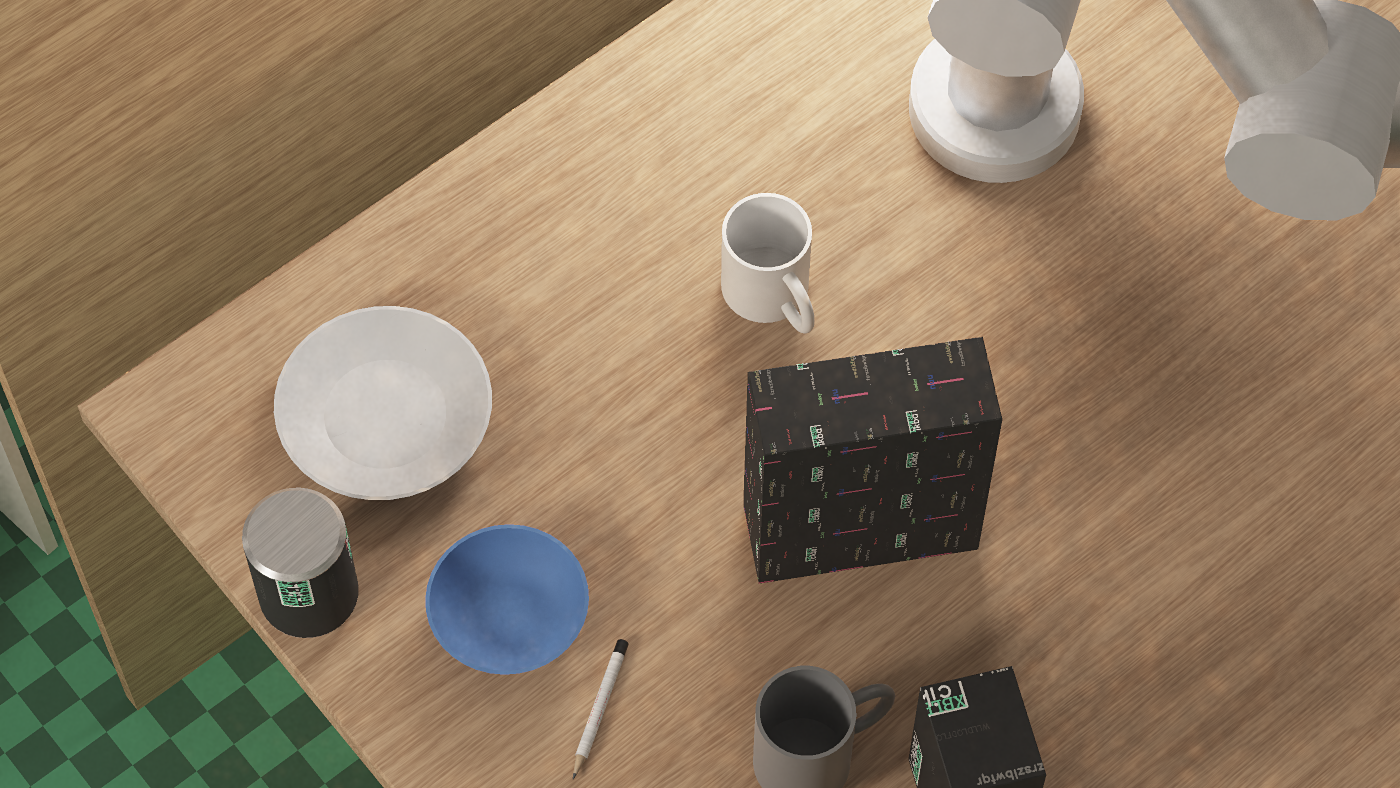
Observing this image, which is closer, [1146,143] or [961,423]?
[961,423]

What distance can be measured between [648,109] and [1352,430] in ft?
1.998

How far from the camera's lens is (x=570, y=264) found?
2591 millimetres

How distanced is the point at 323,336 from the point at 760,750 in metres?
0.485

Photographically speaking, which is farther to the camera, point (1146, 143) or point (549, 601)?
point (1146, 143)

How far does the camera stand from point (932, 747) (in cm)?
228.4

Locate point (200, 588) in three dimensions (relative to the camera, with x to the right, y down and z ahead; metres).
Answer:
(-0.484, 0.189, 3.222)

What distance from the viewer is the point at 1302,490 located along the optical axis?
2503mm

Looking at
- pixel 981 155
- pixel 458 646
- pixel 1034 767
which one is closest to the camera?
pixel 1034 767

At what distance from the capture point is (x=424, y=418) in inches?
99.39

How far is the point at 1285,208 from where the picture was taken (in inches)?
90.54

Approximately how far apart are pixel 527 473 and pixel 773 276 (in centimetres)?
23.8

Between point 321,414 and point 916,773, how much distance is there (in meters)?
0.532

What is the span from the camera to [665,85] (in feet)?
8.748

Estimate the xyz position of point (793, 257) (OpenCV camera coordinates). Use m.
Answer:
(0.073, -0.106, 2.589)

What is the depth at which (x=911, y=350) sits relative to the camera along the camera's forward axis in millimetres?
2311

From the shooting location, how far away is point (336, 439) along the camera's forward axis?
251.6 centimetres
